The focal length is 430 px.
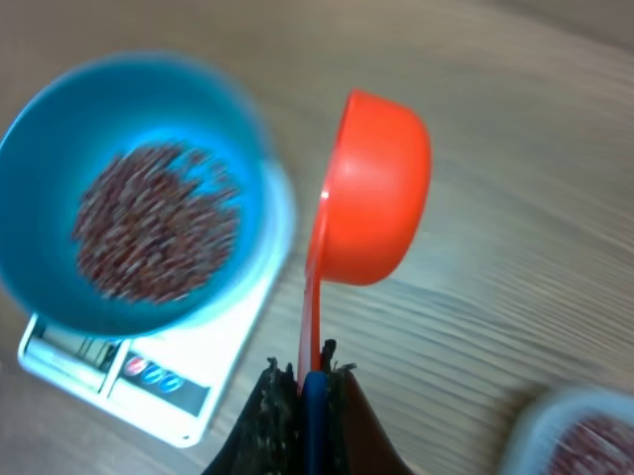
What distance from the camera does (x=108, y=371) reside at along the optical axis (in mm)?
306

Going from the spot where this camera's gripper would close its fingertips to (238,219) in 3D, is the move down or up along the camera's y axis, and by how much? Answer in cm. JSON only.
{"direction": "up", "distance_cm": 4.7}

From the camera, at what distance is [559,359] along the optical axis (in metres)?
0.307

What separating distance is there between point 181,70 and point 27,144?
106 mm

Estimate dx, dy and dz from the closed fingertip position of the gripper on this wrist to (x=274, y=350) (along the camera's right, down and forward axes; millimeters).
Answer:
(-32, 49, 224)

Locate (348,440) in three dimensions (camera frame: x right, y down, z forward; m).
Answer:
(0.005, 0.030, 0.064)

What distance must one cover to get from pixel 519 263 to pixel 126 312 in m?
0.279

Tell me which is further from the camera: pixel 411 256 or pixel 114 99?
pixel 411 256

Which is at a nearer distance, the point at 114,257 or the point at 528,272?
the point at 114,257

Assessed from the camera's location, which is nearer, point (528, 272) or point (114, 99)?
point (114, 99)

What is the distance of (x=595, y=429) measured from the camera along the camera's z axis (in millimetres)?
257

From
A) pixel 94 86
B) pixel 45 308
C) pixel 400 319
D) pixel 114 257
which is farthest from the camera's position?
pixel 400 319

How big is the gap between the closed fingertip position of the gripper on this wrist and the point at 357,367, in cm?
22.9

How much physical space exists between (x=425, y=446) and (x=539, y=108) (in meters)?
0.277

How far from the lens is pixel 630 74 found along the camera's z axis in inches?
13.60

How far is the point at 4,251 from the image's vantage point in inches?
9.66

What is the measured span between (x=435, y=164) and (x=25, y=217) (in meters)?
0.288

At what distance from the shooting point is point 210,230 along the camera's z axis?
0.965 ft

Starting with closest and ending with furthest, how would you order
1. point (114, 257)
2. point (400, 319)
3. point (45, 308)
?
point (45, 308) → point (114, 257) → point (400, 319)

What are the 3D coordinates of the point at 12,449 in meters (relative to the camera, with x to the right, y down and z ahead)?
(-0.225, 0.157, 0.317)

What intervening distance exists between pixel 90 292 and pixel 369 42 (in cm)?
29.1

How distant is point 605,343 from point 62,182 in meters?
0.400

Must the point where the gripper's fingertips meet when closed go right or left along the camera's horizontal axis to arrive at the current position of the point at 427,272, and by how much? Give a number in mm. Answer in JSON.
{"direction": "right", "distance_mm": 83}

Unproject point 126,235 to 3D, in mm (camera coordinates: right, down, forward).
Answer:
(-129, -1, 291)

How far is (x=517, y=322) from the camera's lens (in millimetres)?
314

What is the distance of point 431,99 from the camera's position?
35.1 centimetres

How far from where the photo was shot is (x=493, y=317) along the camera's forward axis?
0.315 meters
